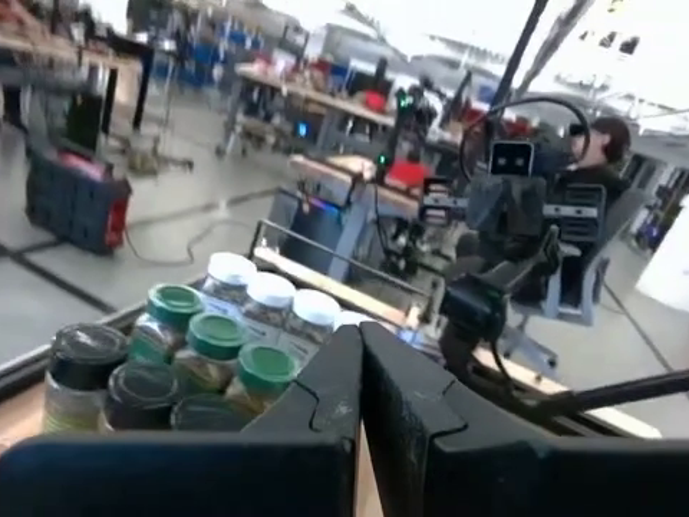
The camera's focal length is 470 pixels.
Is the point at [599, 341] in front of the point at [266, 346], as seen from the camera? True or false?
false
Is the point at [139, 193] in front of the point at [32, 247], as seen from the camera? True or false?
false
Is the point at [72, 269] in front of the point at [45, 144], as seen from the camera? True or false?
true
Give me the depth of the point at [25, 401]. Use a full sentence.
By my estimate, the point at [25, 401] is 39 cm from the camera.
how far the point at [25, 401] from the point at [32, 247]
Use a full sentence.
The real-world distance between the point at [25, 401] and the point at [32, 247] is approximately 215 cm.
